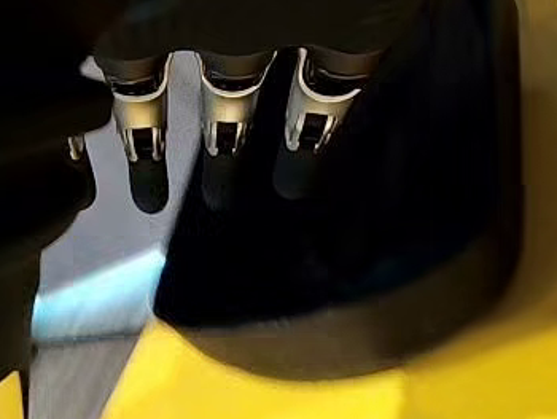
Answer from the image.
> Does pixel 266,43 appear deeper in the image than pixel 131,96?
(A) Yes
(B) No
(B)
> distance camera pixel 241,11
(A) 0.15 m
(B) 0.08 m
(B)
> Along the viewing direction, how far away is pixel 8,313?
(A) 0.03 m
(B) 0.06 m
(B)
> Let me know whether pixel 105,40 is farther from the camera than 0.2 m.
(A) No
(B) Yes
(A)
> Could you check if pixel 16,250 is closer to the camera than 0.03 m?
(A) No
(B) Yes
(A)
> What's the depth to pixel 323,129?
(A) 0.26 m
(B) 0.46 m
(C) 0.81 m
(D) 0.15 m
(D)
> How far from pixel 323,129 is pixel 131,96?
(A) 0.05 m
(B) 0.03 m
(A)
